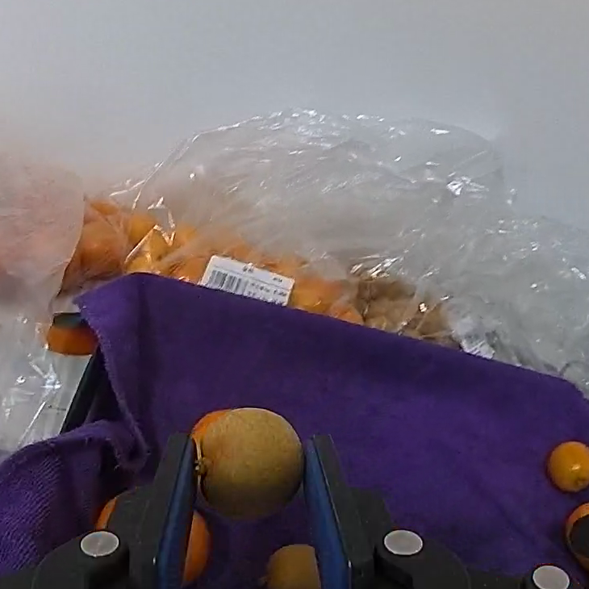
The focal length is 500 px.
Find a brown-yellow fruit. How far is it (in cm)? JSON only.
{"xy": [249, 453], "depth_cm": 11.3}
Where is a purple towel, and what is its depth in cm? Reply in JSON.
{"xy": [456, 434], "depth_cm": 28.8}
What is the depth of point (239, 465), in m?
0.112
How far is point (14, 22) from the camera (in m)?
0.298
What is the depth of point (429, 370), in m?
0.306
